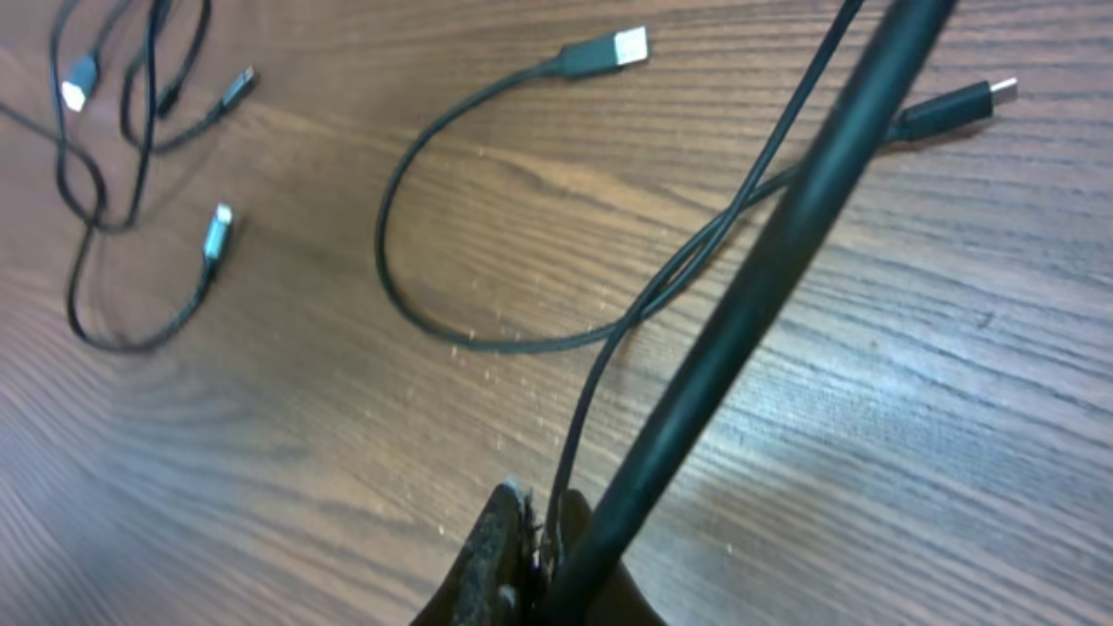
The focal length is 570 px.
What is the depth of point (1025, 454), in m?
0.16
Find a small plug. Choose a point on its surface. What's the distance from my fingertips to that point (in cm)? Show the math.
Where the fingertips would meet: at (550, 517), depth: about 9.5 cm
Small plug: at (79, 86), depth: about 44.6 cm
Ahead = object depth - fingertip depth = 44.6 - 9.5 = 35.1 cm
Right of the fingertips: about -37.7 cm
Down from the fingertips: about -21.4 cm
Total distance = sqrt(ahead^2 + right^2 + down^2) = sqrt(35.1^2 + (-37.7)^2 + (-21.4)^2) = 55.8 cm
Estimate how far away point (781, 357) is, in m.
0.19
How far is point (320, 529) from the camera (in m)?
0.25
